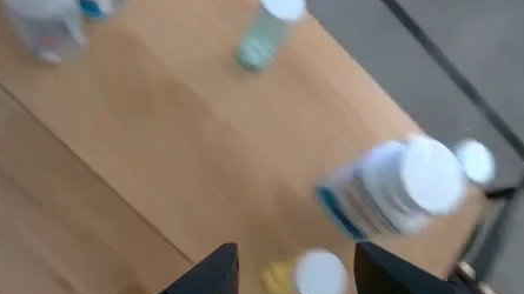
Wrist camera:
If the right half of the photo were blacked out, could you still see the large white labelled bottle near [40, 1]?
yes
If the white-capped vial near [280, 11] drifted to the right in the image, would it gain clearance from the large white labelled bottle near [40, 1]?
yes
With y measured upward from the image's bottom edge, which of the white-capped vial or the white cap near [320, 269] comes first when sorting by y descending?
the white-capped vial
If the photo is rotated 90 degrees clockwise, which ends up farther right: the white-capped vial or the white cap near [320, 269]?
the white-capped vial
